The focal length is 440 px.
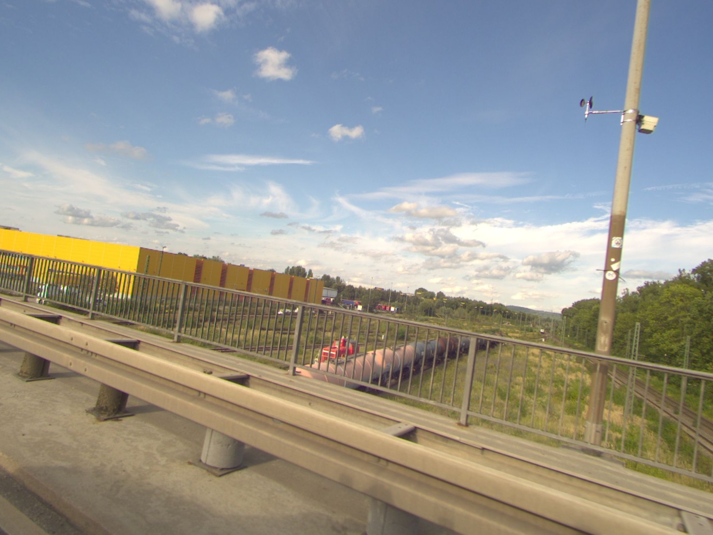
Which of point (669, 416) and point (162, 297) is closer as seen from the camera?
point (162, 297)

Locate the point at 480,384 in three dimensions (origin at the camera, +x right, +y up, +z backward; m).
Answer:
(16.94, -15.37, -59.36)

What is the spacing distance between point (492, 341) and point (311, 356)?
6097 centimetres

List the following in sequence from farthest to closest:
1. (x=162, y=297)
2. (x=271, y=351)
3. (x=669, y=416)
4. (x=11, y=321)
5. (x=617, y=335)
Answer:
(x=271, y=351), (x=669, y=416), (x=162, y=297), (x=617, y=335), (x=11, y=321)

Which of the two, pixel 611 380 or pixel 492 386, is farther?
pixel 492 386

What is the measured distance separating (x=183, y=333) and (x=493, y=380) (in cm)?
5978

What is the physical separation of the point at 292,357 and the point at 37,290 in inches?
2053

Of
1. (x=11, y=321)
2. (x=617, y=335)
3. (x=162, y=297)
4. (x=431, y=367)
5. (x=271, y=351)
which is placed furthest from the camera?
(x=431, y=367)

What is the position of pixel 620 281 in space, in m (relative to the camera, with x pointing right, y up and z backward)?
(2.68, -0.14, -4.42)

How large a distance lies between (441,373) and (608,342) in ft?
209

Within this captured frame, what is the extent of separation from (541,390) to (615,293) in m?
60.3

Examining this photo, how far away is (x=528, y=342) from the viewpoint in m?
4.57

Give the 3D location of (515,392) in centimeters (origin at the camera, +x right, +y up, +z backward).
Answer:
(1901, -1436, -5170)

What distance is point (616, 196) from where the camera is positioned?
4524 millimetres

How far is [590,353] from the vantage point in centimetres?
423

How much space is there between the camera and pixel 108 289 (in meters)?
8.58

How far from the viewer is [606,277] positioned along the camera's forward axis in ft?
15.0

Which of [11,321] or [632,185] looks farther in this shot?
[632,185]

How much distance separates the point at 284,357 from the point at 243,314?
5339 centimetres

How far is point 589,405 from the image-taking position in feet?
162

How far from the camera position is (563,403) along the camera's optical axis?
53.6 m

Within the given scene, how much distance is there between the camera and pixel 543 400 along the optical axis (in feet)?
170

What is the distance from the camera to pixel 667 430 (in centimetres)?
4676
